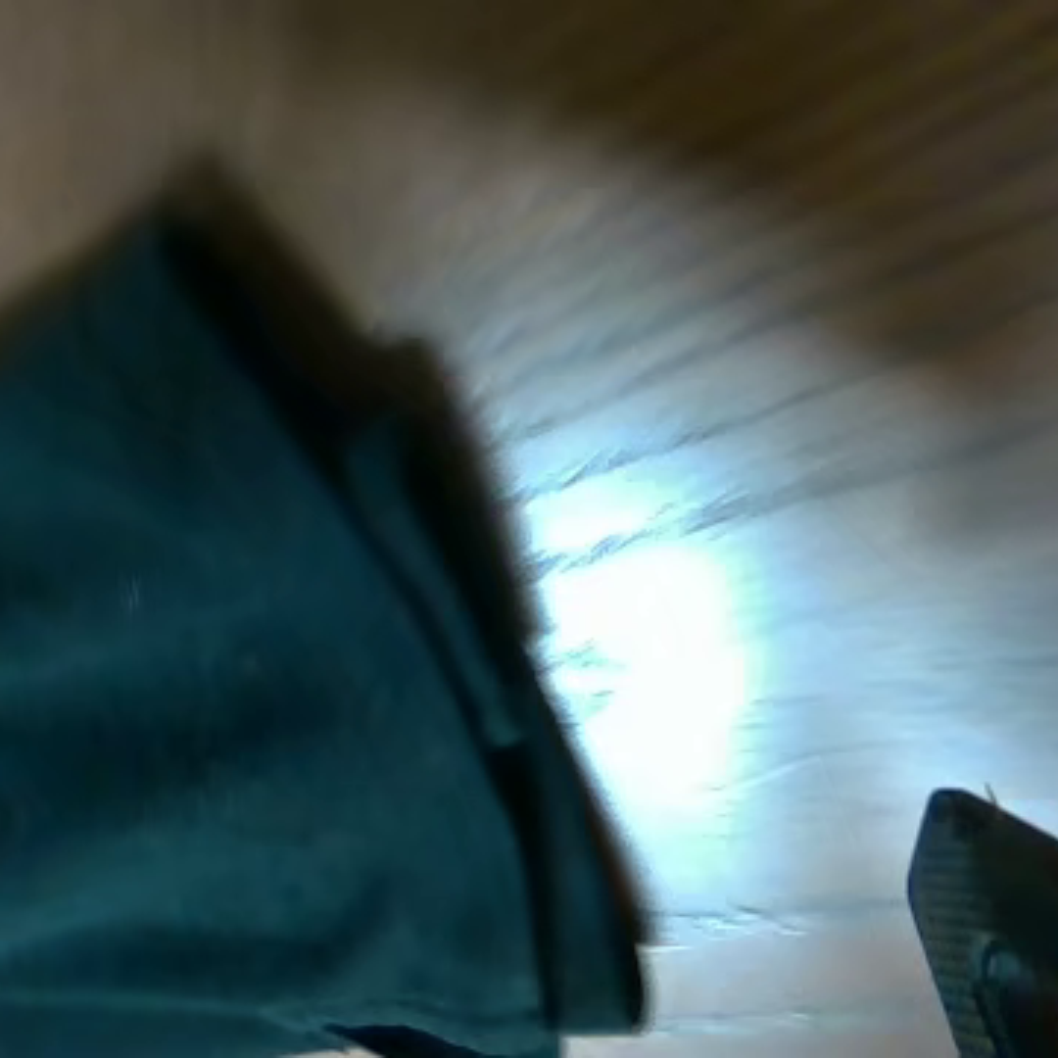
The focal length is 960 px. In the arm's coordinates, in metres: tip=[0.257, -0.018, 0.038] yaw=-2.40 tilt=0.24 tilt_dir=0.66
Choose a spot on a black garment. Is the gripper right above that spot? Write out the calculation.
Black garment: pixel (95, 618)
Going straight down, the gripper lands at: (517, 632)
Error right in the picture ≈ -0.070 m
Error up in the picture ≈ -0.007 m
Picture right, in the arm's axes = (cos(yaw), sin(yaw)) = (cos(-2.40), sin(-2.40)) = (-0.737, -0.675)
Picture up, in the arm's axes = (-sin(yaw), cos(yaw)) = (0.675, -0.737)
Move = error right × picture right + error up × picture up = -0.070 × (-0.737, -0.675) + (-0.007) × (0.675, -0.737) = (0.047, 0.052) m
Goal = tip + move = (0.257, -0.018) + (0.047, 0.052) = (0.304, 0.034) m
Length of the move = √(0.047² + 0.052²) = 0.070 m
Lined up (within 0.02 m)? 0.070 ≥ 0.02, so no
